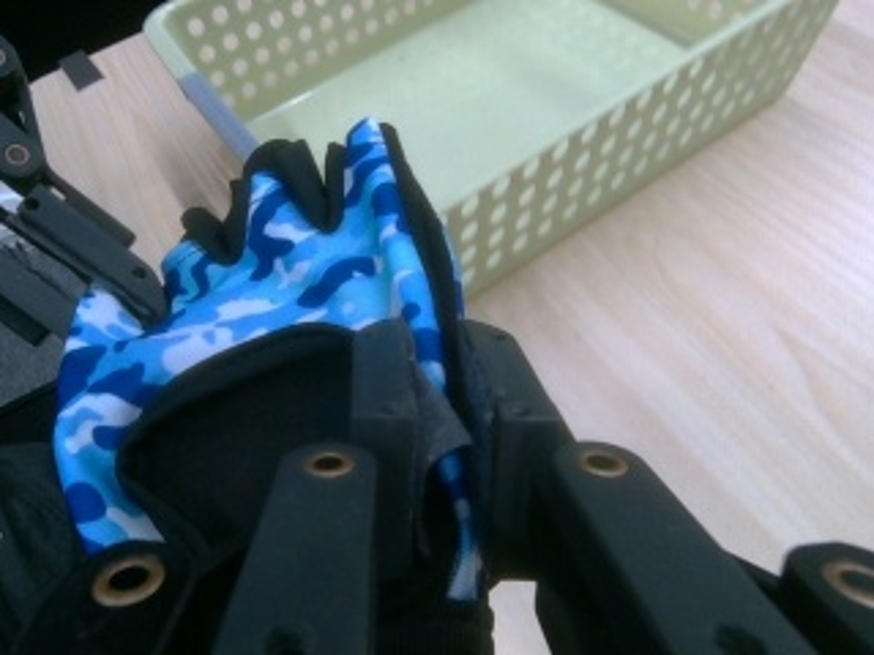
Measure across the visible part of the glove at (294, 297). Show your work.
Physical size ≈ 7.2 cm
Endpoints: (56, 424), (438, 222)
Apparent size = √((438 − 56)² + (424 − 222)²) = 432 px
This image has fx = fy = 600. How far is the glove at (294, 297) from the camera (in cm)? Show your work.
Depth = focal length × physical size / apparent size = 600 × 7.2 / 432 = 10.0 cm
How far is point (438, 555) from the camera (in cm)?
8.1
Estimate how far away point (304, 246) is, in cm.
10.7
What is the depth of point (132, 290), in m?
0.140
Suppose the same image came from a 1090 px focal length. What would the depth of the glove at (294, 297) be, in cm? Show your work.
Depth = focal length × physical size / apparent size = 1090 × 7.2 / 432 = 18.2 cm
